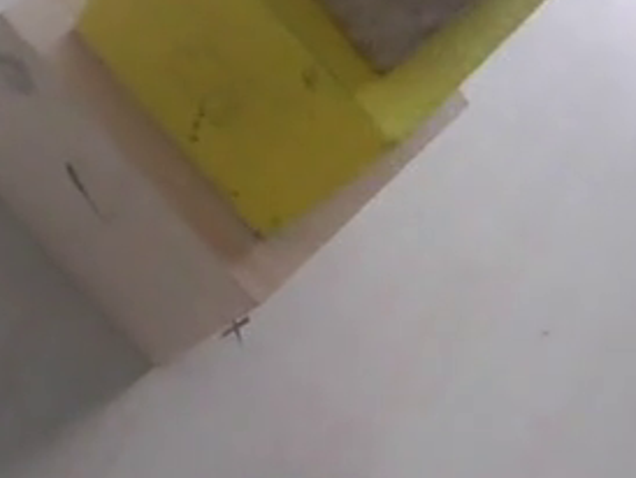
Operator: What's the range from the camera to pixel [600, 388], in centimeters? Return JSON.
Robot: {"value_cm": 36.6}
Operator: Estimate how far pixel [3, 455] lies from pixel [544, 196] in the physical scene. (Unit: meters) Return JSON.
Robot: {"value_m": 0.193}
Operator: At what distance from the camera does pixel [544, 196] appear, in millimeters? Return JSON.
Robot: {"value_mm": 379}
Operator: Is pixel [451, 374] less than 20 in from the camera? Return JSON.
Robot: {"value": true}
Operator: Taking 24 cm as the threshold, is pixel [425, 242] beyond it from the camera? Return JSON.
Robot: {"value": true}
